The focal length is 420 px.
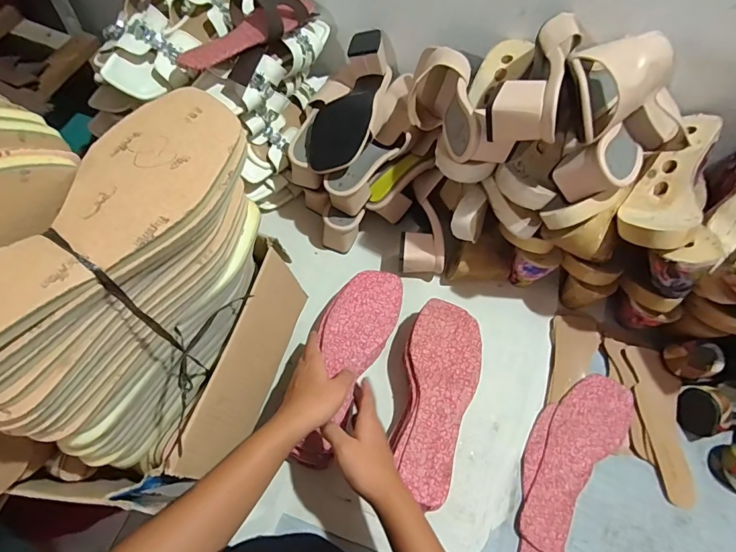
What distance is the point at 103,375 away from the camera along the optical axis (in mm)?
276

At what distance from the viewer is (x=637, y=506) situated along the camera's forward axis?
0.539 meters

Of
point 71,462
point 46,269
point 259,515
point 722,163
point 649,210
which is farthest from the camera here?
point 722,163

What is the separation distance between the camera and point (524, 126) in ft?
1.362

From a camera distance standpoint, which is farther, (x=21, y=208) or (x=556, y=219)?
(x=556, y=219)

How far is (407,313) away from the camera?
625mm

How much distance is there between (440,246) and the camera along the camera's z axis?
607mm

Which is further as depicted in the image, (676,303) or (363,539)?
(676,303)

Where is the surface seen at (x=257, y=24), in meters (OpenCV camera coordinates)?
(-0.153, -0.346, 0.568)

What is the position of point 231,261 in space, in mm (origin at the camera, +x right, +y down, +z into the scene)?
(-119, -12, 355)

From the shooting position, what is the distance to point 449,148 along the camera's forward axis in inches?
20.03

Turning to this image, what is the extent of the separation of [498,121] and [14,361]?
42.5 cm

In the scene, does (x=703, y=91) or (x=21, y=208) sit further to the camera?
(x=703, y=91)

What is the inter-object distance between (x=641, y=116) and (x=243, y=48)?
51.0 centimetres

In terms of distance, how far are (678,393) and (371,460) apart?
17.82 inches

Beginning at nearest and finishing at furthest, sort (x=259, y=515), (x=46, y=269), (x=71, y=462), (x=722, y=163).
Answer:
(x=46, y=269)
(x=71, y=462)
(x=259, y=515)
(x=722, y=163)

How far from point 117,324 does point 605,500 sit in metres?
0.589

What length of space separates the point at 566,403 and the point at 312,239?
16.99 inches

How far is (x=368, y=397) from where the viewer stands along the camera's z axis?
1.558ft

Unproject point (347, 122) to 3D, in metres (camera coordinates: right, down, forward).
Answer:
(-0.028, -0.204, 0.556)

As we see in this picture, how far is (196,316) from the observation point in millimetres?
347

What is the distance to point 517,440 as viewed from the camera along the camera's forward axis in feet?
1.823

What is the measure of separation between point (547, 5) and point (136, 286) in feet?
1.876
